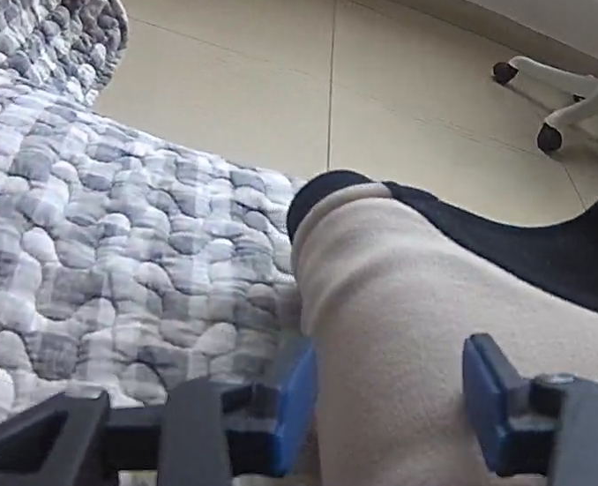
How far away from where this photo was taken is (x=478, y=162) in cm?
134.4

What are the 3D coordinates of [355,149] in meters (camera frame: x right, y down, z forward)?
(0.104, -0.173, 1.210)

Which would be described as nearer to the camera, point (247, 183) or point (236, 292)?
point (236, 292)

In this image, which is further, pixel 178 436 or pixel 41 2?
pixel 41 2

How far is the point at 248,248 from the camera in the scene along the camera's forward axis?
28.5cm

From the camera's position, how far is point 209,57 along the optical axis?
1.30 metres

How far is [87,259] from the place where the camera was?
0.801 feet

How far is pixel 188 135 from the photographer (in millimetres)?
1076

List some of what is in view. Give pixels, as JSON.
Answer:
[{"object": "beige fleece garment", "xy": [397, 325]}]

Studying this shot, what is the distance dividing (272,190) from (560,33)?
6.589 feet

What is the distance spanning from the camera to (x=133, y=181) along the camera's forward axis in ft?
0.95

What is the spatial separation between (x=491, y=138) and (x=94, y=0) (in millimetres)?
1128

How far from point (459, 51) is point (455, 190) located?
2.565 feet

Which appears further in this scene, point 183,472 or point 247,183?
point 247,183

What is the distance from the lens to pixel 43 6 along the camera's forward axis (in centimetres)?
46.1

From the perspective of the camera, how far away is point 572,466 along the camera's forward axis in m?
0.07

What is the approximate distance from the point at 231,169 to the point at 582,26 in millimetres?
2031

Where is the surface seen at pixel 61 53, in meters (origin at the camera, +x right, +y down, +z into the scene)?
(-0.185, -0.140, 0.467)
